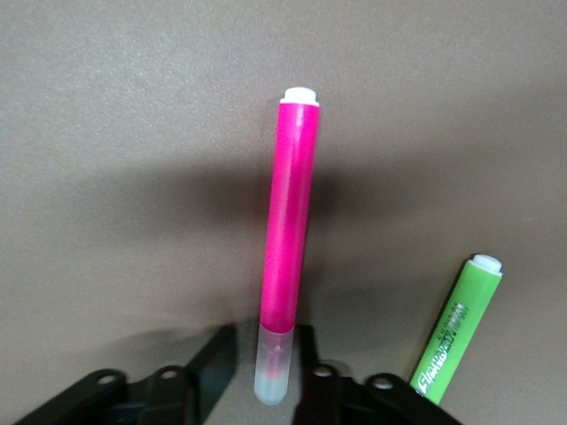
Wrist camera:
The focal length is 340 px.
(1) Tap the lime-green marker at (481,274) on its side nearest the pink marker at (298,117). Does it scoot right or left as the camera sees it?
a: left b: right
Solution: b: right
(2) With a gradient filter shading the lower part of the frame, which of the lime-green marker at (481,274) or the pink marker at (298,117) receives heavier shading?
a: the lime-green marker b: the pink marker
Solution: a: the lime-green marker
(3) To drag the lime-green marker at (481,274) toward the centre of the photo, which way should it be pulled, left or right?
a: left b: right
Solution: a: left
